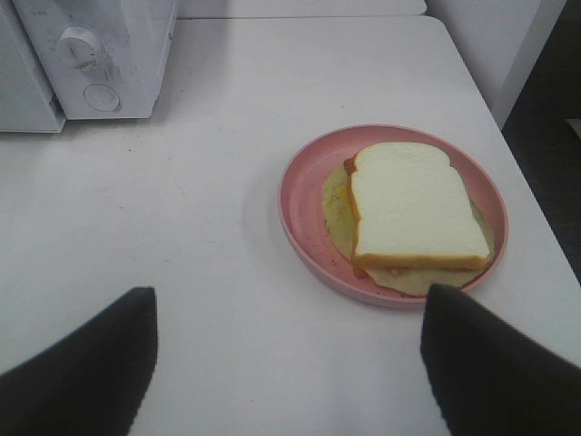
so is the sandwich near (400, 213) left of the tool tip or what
No.
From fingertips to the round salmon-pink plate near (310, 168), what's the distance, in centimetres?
34.6cm.
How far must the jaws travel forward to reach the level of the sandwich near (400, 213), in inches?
9.7in.
